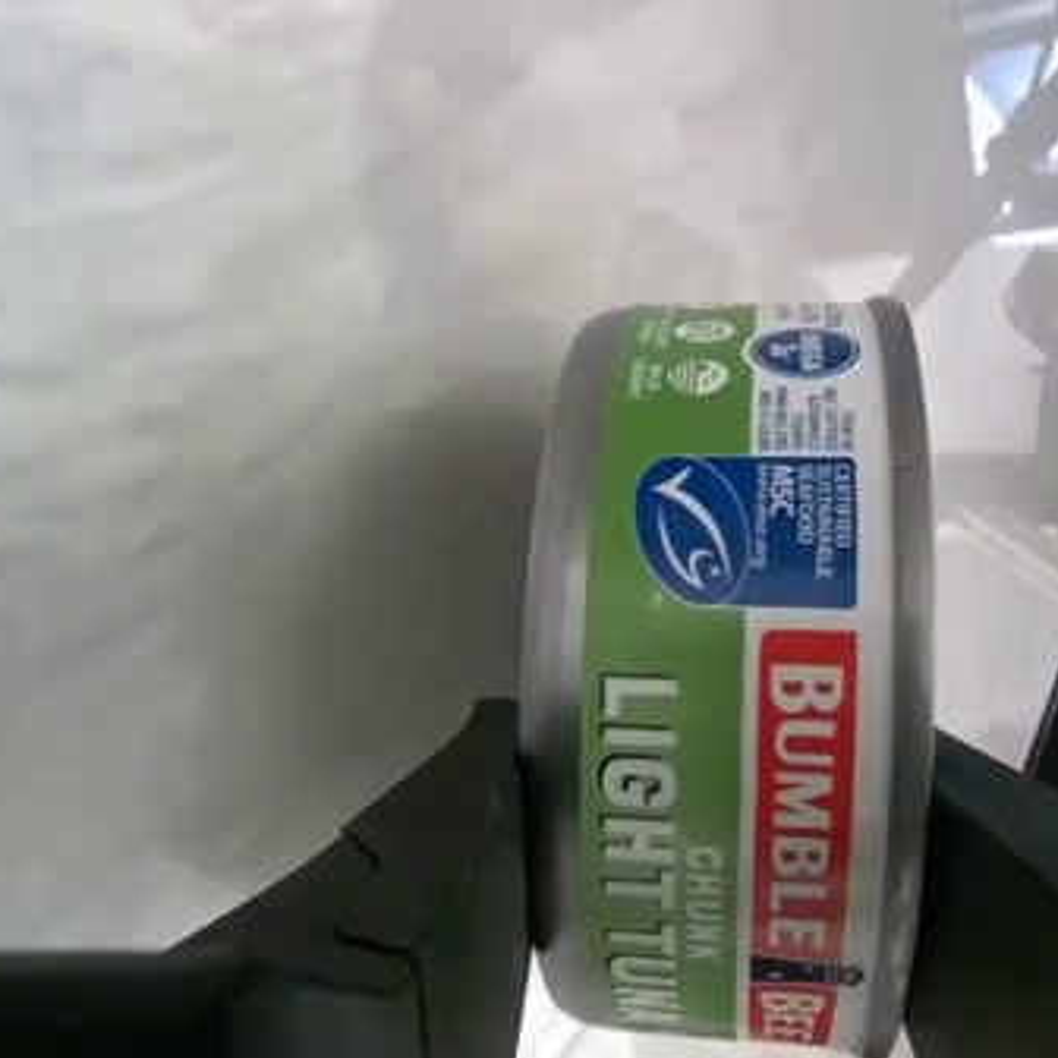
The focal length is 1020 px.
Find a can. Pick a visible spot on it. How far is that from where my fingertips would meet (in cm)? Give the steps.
Where the fingertips would meet: at (689, 756), depth ≈ 11.0 cm
Can: at (728, 725), depth ≈ 8.0 cm
Forward = object depth − fingertip depth = 8.0 − 11.0 = -3.0 cm
Right of the fingertips ≈ 0.0 cm
Down from the fingertips ≈ -0.8 cm
Distance = √(forward² + right² + down²) = √((-3.0)² + 0.0² + (-0.8)²) = 3.1 cm
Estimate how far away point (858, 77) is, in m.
0.231
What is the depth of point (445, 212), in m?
0.125
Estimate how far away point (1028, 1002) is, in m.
0.068
